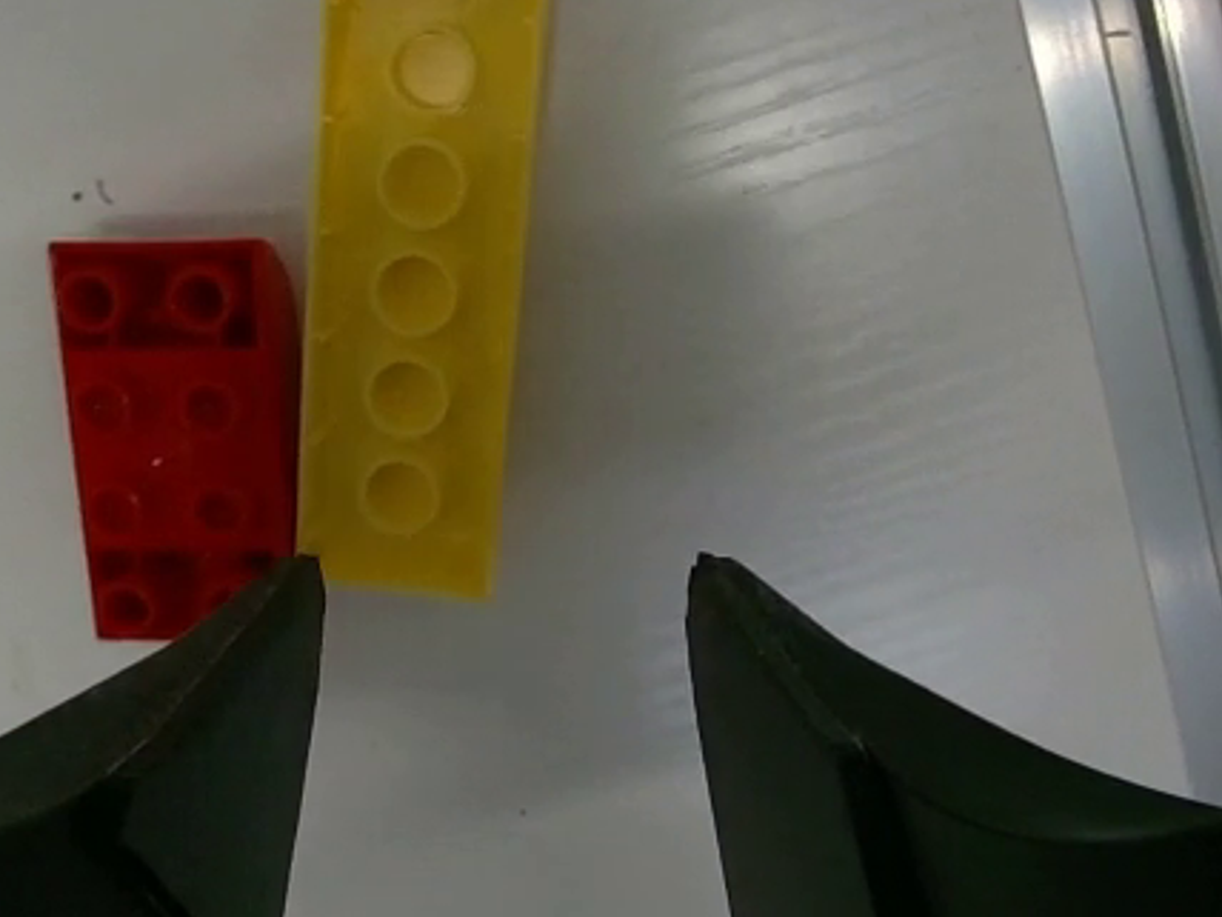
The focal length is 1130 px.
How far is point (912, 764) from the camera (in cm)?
7.8
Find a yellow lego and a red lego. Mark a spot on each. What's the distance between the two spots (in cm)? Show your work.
Yellow lego: pixel (435, 38), depth ≈ 15.6 cm
Red lego: pixel (175, 327), depth ≈ 16.6 cm
Offset across the image ≈ 5.5 cm
Depth offset = 16.6 − 15.6 = 1.0 cm
Total distance = √(offset across the image² + depth offset²) = √(5.5² + 1.0²) = 5.6 cm
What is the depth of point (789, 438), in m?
0.182
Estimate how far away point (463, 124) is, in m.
0.157
